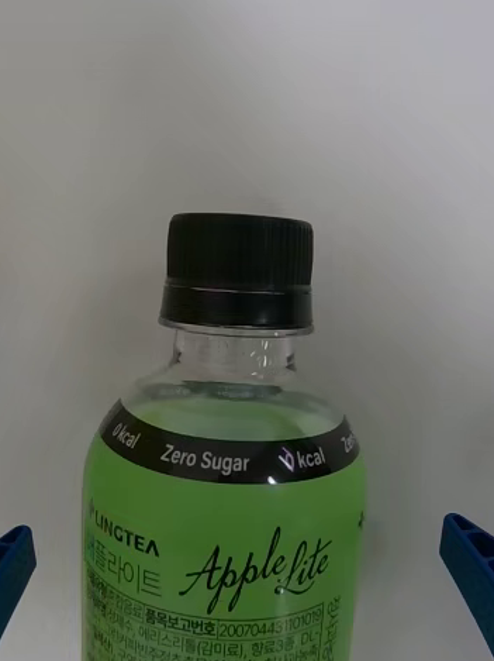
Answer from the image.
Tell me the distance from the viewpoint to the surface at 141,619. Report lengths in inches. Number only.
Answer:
3.8
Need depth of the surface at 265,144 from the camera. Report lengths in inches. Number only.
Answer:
5.7
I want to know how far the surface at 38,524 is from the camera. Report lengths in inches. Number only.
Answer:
6.5
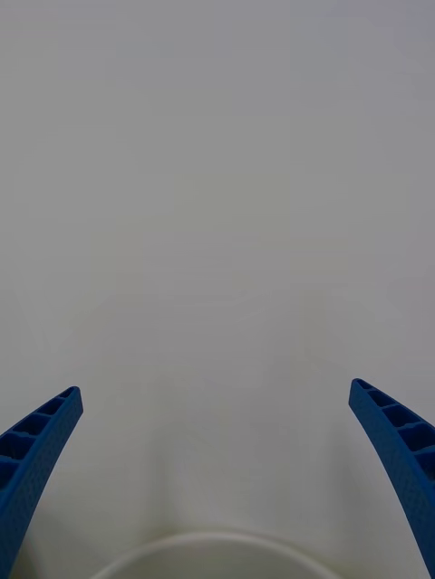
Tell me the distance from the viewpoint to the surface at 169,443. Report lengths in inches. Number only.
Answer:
9.2
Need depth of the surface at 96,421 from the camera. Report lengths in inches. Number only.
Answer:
9.6
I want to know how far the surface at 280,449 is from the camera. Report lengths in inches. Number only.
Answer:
8.5
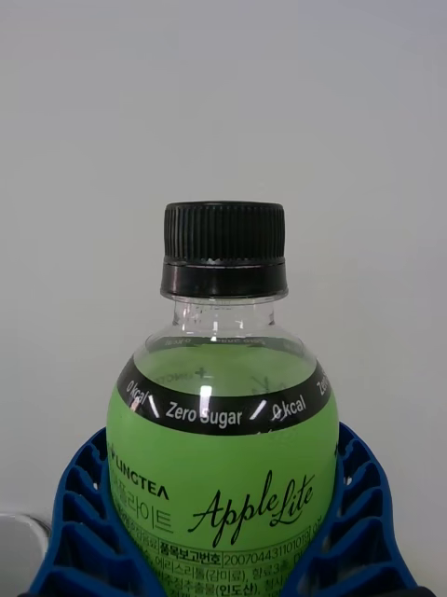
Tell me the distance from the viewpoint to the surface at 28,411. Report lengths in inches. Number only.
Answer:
11.2
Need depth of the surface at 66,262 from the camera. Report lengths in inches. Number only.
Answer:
10.3
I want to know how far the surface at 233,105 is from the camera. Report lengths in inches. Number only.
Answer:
9.3
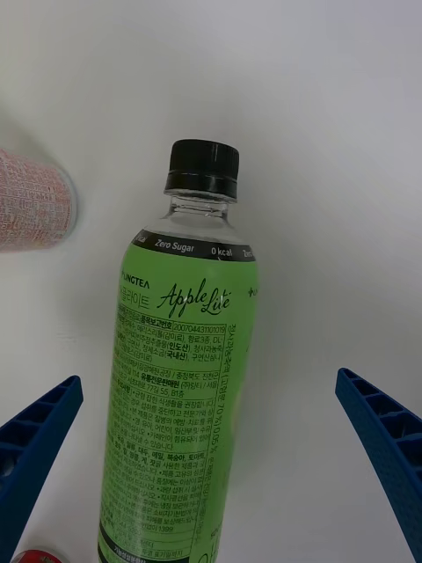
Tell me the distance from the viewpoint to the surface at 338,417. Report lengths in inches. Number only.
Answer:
7.4
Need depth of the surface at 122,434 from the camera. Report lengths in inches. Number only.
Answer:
5.8
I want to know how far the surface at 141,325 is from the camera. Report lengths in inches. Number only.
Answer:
5.3
